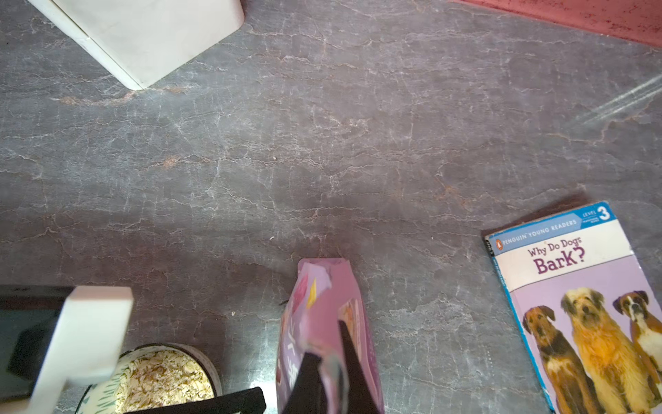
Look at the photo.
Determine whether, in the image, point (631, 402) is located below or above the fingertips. below
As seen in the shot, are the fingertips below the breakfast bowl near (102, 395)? no
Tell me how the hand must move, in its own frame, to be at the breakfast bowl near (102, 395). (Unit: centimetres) left: 19.3 centimetres, down: 13.9 centimetres and forward: 4.5 centimetres
